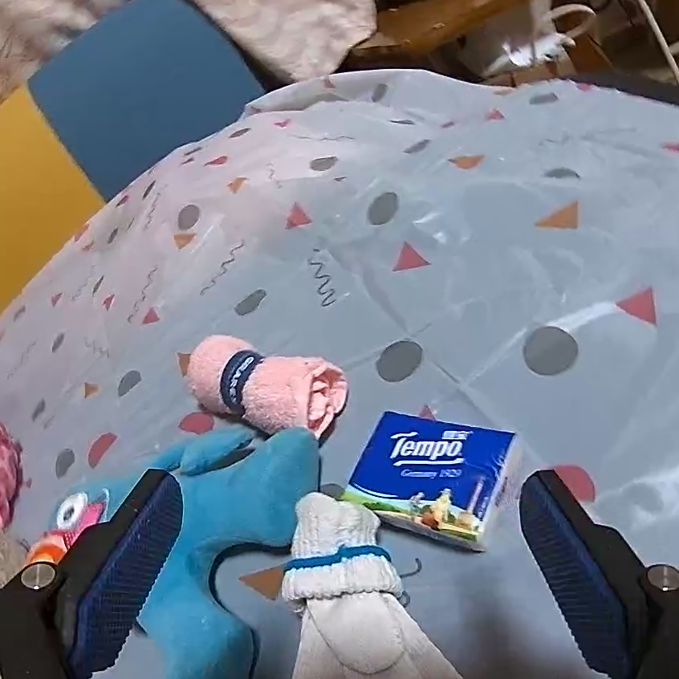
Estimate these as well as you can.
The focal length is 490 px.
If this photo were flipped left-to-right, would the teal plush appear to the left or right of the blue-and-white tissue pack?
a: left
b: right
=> b
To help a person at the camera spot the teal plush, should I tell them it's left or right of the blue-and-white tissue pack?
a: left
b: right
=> a
